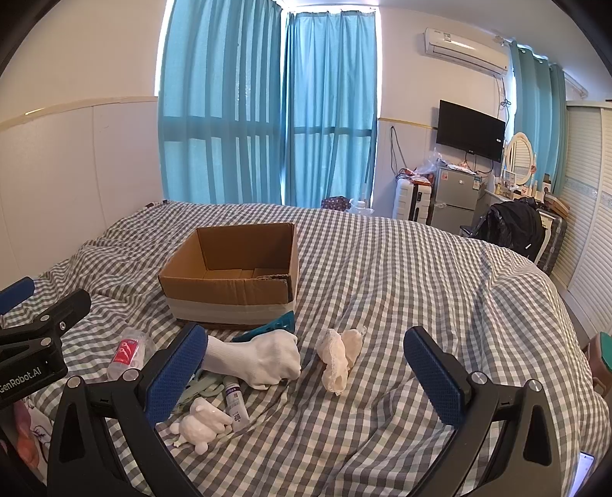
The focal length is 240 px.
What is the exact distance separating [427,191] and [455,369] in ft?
6.27

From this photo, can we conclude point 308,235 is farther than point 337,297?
Yes

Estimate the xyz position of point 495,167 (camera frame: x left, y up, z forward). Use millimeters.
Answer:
(-1838, 817, 1675)

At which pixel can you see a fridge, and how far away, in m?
(454, 198), 1.659 m

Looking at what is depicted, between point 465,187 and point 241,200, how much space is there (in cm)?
179.5

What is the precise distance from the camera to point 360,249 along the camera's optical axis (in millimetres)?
560

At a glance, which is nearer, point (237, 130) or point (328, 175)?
point (237, 130)

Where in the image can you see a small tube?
[235,403]

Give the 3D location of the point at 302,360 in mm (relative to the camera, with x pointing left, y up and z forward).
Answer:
(5, -160, 313)

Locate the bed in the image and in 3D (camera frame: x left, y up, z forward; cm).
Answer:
(422, 291), at (-22.4, -8.1, 41.5)

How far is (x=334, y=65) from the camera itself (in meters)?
1.86

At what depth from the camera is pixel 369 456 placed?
17.2 centimetres

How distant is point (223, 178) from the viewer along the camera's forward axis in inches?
55.98

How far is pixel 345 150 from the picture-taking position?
2.25 meters

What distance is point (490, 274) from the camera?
1.471 ft

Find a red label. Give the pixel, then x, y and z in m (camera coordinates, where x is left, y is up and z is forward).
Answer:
(127, 353), at (0.246, -0.141, 0.234)

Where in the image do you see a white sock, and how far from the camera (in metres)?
(264, 358), 0.270 metres

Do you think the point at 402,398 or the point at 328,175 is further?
the point at 328,175

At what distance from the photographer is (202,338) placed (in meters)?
0.10

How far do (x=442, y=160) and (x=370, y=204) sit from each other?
0.86 meters

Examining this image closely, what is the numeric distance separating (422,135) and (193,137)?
1.91 m

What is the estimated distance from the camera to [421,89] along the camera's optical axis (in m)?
1.66
